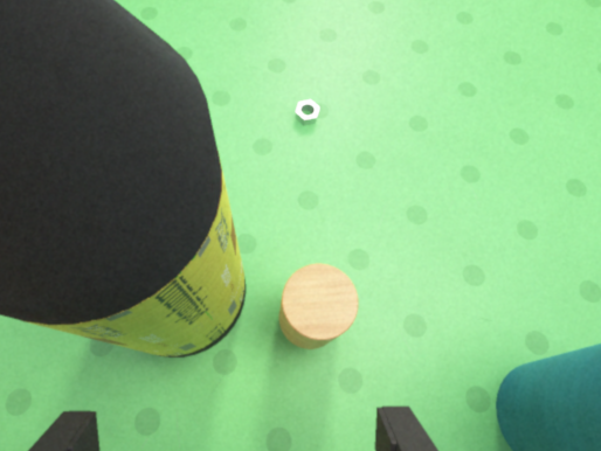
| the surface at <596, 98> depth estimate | 27.5 centimetres |
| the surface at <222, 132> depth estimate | 24.6 centimetres |
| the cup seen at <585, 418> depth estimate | 13.8 centimetres |
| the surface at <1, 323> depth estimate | 19.7 centimetres |
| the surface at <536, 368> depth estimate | 18.4 centimetres |
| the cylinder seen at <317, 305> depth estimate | 16.7 centimetres |
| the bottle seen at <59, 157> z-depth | 5.5 centimetres |
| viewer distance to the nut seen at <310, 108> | 25.3 centimetres |
